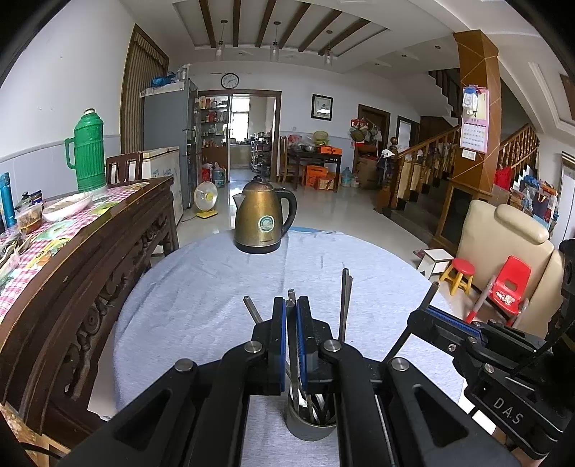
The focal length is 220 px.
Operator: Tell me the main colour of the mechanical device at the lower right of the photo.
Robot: The mechanical device is mainly black.
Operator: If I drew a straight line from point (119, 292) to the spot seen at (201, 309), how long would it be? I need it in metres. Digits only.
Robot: 0.226
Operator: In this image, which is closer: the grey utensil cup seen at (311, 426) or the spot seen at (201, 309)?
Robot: grey utensil cup
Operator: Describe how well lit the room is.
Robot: The room is brightly and fairly evenly lit.
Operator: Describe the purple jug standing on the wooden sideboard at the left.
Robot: The jug there is green, not purple.
